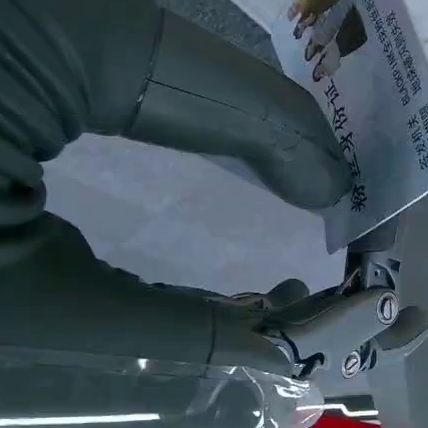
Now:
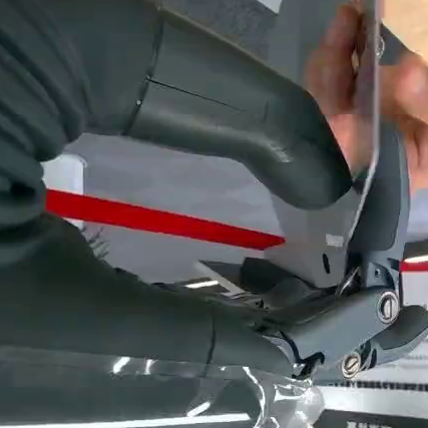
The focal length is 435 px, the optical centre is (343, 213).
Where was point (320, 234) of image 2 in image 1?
out of view
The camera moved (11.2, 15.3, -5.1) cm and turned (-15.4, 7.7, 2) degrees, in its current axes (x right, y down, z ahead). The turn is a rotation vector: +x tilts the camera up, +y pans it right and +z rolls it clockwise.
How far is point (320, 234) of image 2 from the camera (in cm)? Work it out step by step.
Same point in image 1: out of view, so can't triangulate
Depth by eye ≈ 107.0 cm
